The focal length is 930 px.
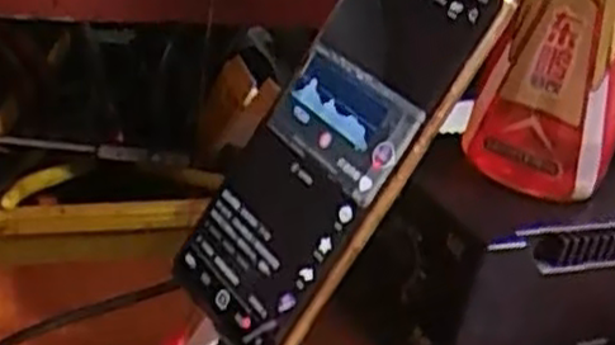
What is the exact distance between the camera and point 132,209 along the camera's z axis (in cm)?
51.1

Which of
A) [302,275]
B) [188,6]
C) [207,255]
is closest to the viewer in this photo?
[302,275]

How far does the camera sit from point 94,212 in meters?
0.504

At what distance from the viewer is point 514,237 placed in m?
0.390

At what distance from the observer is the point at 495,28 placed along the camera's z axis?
1.063 ft

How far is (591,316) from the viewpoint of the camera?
17.17 inches

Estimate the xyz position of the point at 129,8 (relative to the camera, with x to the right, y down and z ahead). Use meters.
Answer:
(-0.085, -0.079, 0.445)

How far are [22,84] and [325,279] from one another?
320 millimetres

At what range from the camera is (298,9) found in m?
0.495

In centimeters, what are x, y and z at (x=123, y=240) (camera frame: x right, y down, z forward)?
(-10.2, 3.8, 52.0)

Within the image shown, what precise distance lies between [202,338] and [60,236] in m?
0.174

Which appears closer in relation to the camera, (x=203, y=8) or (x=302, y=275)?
(x=302, y=275)

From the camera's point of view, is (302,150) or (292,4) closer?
(302,150)

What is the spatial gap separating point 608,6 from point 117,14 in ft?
0.727

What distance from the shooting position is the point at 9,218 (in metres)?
0.488

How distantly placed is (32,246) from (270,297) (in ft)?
0.679

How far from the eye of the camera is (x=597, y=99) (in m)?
0.411

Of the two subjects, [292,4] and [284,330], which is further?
[292,4]

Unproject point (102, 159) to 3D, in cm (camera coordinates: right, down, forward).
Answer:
(-11.9, -0.8, 54.4)

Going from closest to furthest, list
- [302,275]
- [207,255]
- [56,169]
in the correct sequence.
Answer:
[302,275], [207,255], [56,169]

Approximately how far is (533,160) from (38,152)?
11.04 inches

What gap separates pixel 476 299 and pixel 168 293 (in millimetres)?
138

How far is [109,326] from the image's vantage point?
41.9cm
